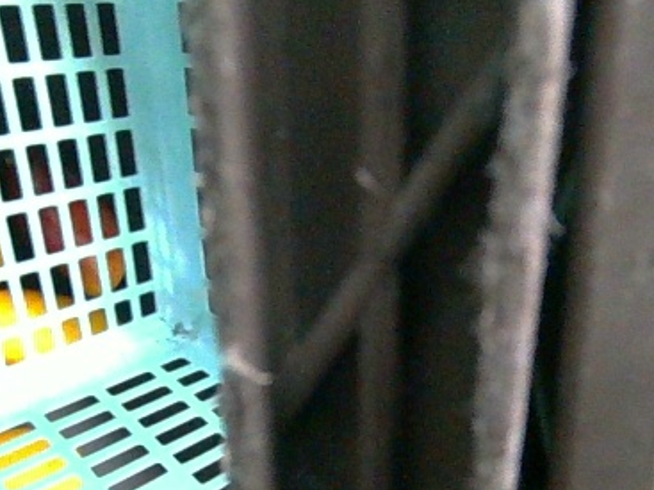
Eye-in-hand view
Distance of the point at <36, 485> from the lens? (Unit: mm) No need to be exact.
about 285 millimeters
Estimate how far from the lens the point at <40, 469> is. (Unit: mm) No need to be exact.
about 293 millimeters
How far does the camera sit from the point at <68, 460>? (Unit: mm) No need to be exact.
about 298 millimeters
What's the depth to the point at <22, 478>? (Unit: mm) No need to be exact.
about 289 millimeters
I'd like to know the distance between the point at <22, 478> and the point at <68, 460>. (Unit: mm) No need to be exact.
about 19 millimeters
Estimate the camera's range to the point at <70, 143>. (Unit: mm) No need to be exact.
about 327 millimeters
